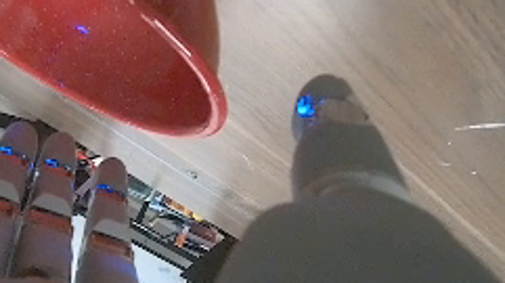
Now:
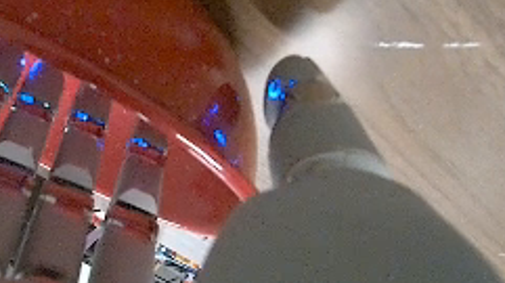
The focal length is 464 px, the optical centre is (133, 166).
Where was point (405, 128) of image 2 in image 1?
[348, 35]
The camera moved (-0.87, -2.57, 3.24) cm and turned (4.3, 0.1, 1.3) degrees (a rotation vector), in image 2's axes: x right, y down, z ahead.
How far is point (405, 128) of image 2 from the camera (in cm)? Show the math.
Same point in image 1: (348, 35)
Lens distortion: small, but non-square pixels can throw off triangulation
Depth by eye ≈ 16.9 cm
